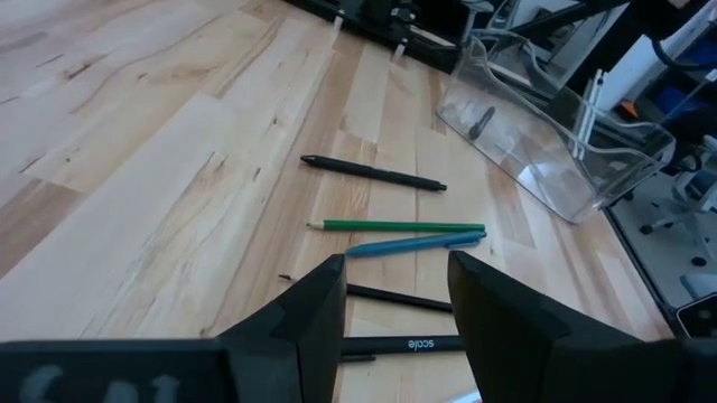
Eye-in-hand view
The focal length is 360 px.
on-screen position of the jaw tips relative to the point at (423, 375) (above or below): Above.
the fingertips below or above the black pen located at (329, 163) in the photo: Below.
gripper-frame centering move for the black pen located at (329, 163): Left by 3.9 cm / down by 2.0 cm.
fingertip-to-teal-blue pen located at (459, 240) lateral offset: Right by 7.5 cm.
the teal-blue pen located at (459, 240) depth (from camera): 31.8 cm.
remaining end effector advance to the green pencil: 15.5 cm.
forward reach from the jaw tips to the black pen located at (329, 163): 21.8 cm.
